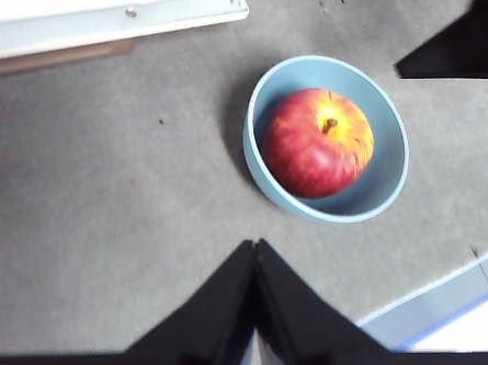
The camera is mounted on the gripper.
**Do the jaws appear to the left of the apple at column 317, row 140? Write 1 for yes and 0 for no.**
1

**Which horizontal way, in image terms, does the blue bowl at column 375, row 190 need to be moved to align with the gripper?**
left

